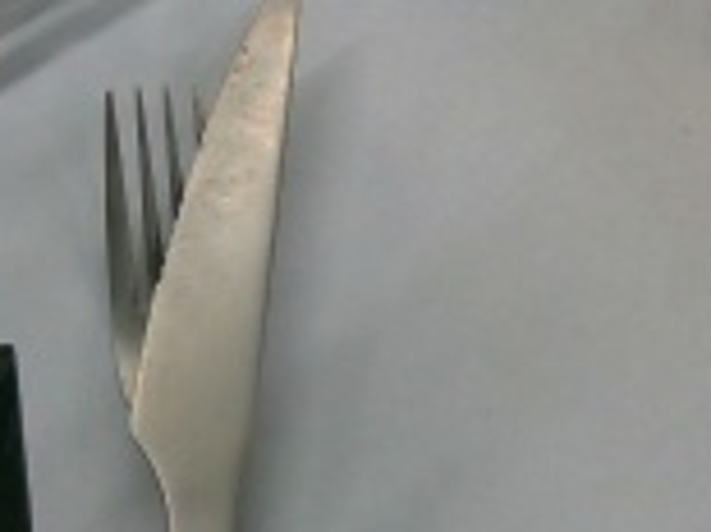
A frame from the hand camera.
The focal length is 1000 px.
Depth estimate for the surface at (529,57), please. [metres] Answer in JSON.
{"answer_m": 0.228}

If I'm looking through this camera, how far away is the knife at pixel (213,309)? [metres] Answer in JSON.
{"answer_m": 0.172}

Find the distance between the fork at pixel (135,304) and the knife at pixel (213,309). [metres] Answer in JSON.
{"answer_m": 0.022}

What's the depth of the fork at pixel (135,304) in this frame? [metres] Answer in JSON.
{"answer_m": 0.187}

What's the as-the-crow-flies distance from the surface at (415,240) to the surface at (318,222)? [metres] Answer in JSON.
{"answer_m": 0.020}

What is the distance between the camera and the surface at (662,6)? [metres] Answer in JSON.
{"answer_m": 0.239}

Find which of the surface at (318,222) and the surface at (236,277) lies farther from the camera. Answer in JSON.
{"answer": "surface at (318,222)"}

